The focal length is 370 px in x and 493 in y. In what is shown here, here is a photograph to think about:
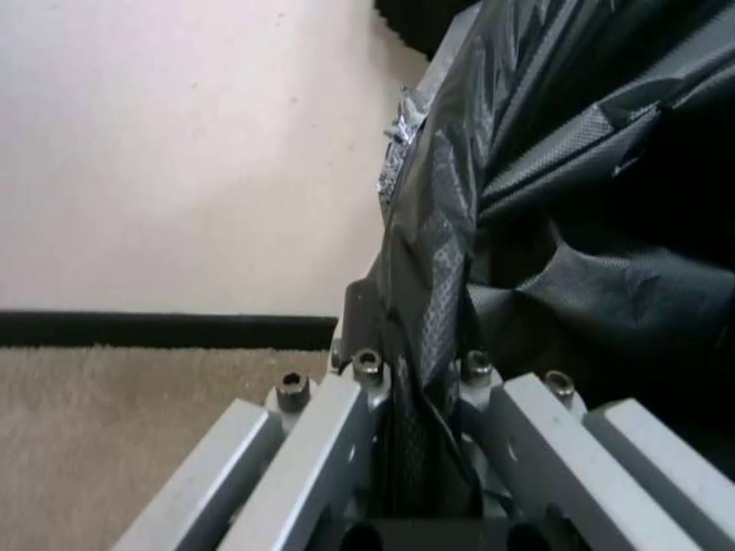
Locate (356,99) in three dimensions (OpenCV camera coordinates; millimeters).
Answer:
(-13, -161, 445)

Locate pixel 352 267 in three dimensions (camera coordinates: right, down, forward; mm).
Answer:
(-24, -14, 601)

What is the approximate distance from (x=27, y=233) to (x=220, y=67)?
0.328 meters

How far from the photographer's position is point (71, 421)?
20.04 inches

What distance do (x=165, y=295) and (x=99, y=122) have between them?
21.3 cm

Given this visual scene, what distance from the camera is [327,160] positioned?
0.501 m

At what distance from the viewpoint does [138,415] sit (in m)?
0.532

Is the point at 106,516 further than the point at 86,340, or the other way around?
the point at 86,340

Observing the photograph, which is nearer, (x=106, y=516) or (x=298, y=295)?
(x=106, y=516)

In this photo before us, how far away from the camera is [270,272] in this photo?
58.1 centimetres

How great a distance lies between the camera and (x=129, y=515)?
0.458m

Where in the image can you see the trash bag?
[429, 306]

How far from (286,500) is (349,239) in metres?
0.513

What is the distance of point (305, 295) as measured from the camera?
2.005 feet

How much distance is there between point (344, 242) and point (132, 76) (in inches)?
12.06

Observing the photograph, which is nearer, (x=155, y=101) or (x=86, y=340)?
(x=155, y=101)

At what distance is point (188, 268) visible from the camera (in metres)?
0.554

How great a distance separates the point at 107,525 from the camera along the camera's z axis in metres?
0.449
